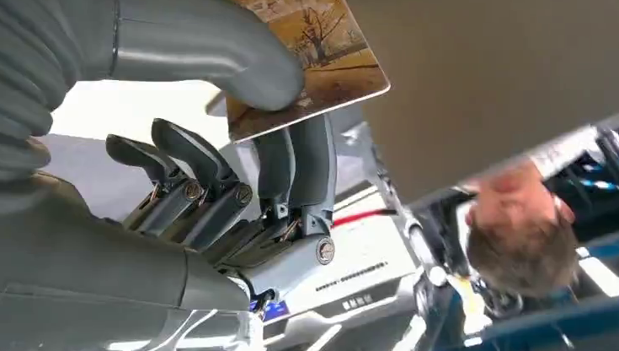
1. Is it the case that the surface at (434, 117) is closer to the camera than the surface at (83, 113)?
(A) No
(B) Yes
B
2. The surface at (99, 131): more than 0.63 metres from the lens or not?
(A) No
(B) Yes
A
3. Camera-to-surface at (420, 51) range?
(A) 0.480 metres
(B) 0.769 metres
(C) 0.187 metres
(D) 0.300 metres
D
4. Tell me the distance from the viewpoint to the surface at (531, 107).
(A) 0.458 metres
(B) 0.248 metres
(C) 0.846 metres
B
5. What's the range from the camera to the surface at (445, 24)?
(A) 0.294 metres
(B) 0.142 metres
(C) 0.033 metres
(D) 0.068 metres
A
